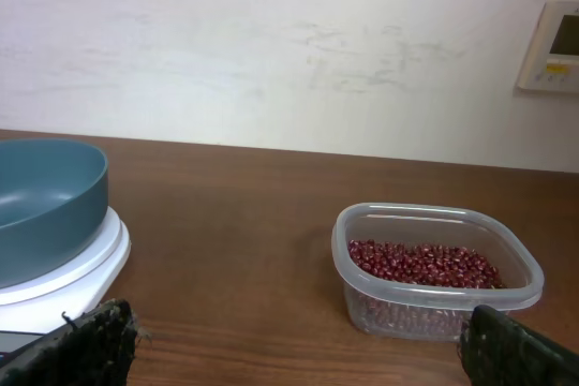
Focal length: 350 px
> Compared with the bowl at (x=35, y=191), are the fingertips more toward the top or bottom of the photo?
bottom
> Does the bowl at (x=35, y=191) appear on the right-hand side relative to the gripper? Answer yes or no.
no
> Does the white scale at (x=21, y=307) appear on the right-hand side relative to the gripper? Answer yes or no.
no
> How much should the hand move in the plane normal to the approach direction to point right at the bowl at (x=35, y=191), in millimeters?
left by 274 millimeters, down by 74 millimeters
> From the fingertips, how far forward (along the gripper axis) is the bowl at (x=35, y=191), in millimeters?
246 millimeters
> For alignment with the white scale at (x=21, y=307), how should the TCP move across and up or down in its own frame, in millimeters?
left by 219 millimeters, down by 121 millimeters
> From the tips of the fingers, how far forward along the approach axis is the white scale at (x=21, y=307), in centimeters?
13.2 centimeters
